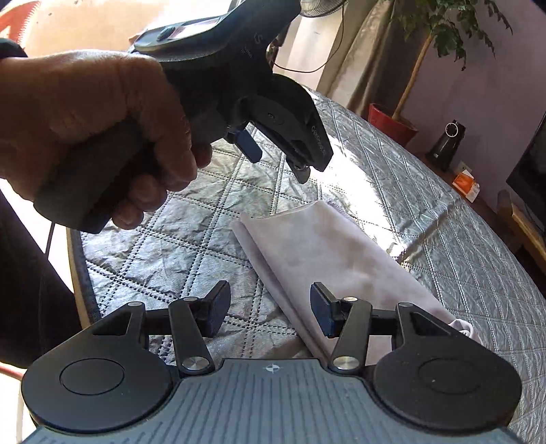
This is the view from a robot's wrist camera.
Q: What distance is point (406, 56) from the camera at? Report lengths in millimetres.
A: That's 1004 millimetres.
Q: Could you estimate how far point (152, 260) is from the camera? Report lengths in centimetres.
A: 17.5 centimetres from the camera.
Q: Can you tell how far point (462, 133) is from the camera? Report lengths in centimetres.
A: Close to 86.3 centimetres.
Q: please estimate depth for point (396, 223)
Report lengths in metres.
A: That's 0.302 metres.
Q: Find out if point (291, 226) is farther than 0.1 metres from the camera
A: yes
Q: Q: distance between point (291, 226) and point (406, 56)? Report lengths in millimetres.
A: Best guess: 1441 millimetres.
